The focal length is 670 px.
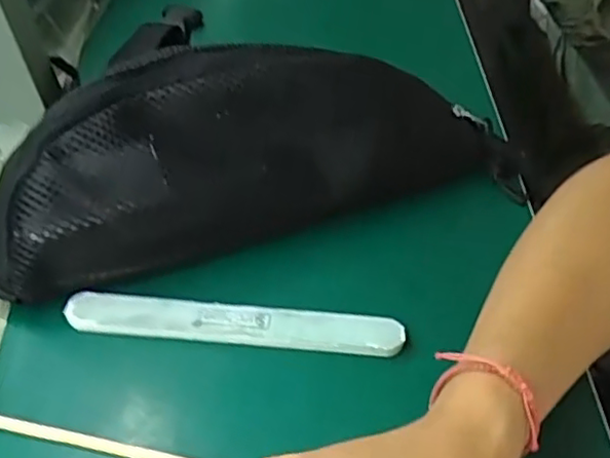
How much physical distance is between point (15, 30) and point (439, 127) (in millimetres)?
263

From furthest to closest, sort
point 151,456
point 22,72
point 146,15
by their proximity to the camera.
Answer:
1. point 146,15
2. point 22,72
3. point 151,456

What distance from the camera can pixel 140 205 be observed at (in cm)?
35.9

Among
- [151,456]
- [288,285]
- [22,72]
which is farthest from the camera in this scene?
[22,72]

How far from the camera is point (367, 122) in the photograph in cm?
38.6

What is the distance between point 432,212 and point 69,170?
199mm

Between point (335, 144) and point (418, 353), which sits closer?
point (418, 353)

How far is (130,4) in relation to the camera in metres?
0.62

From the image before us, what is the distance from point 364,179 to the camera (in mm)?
386

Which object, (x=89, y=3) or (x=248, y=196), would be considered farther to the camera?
(x=89, y=3)

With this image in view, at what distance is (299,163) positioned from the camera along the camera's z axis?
1.235 ft

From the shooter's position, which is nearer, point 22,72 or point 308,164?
point 308,164

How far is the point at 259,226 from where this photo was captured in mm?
376

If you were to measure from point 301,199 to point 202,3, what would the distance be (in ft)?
1.08

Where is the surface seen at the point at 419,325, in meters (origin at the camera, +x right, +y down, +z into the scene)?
(0.059, 0.050, 0.344)

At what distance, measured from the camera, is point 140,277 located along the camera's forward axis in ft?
1.21

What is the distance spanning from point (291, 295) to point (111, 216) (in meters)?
0.10

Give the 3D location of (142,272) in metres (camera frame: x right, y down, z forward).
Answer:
(-0.087, 0.024, 0.369)

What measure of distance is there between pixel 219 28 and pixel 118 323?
15.01 inches

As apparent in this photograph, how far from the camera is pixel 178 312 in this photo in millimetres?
357

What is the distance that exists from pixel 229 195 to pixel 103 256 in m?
0.07

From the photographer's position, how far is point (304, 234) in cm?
37.7

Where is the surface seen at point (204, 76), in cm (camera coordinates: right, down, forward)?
(-5.2, -7.9, 35.8)
